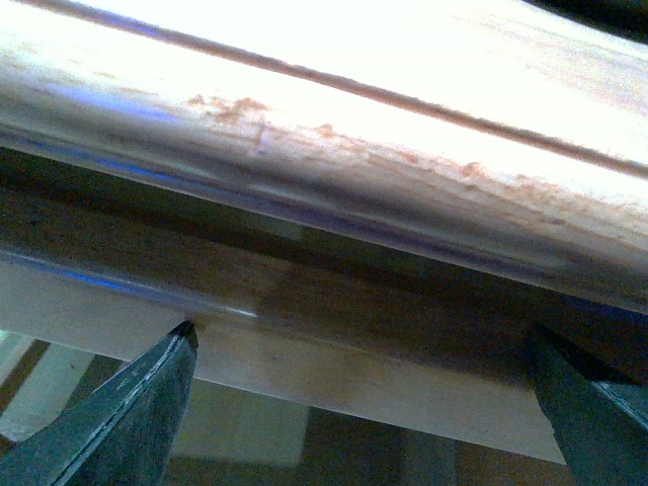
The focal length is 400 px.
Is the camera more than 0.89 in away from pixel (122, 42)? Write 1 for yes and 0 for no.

1

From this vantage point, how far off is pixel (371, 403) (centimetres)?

Around 10.8 cm.

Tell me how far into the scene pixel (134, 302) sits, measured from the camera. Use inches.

3.9 in from the camera.

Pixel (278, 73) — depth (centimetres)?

5.7 cm or so.

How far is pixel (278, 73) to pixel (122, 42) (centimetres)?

Around 2.2 cm.

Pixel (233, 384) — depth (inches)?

Approximately 4.5 in.

